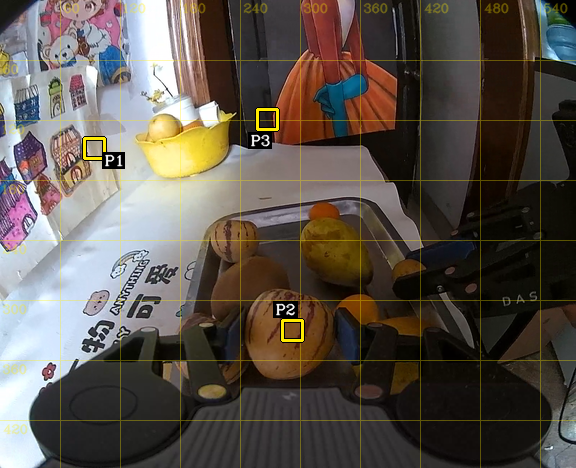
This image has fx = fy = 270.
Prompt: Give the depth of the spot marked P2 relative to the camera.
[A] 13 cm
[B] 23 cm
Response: A

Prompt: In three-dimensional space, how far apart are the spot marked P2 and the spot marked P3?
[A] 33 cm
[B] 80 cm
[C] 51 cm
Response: B

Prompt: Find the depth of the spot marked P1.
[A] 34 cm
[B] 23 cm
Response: A

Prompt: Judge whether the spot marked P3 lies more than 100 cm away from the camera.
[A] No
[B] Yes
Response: A

